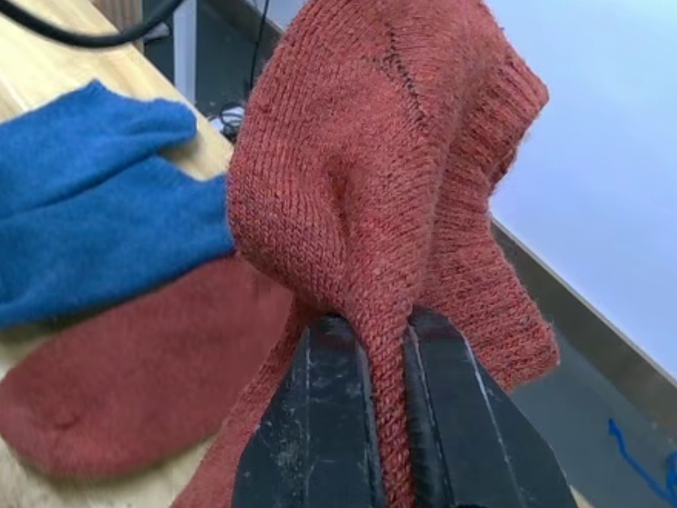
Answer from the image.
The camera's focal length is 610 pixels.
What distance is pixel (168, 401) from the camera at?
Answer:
About 0.270 m.
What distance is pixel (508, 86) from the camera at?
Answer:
About 0.123 m.
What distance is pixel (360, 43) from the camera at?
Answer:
About 0.116 m.
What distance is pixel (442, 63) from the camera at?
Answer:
About 0.113 m.
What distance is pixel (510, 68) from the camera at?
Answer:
About 0.124 m.
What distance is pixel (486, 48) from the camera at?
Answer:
About 0.121 m.
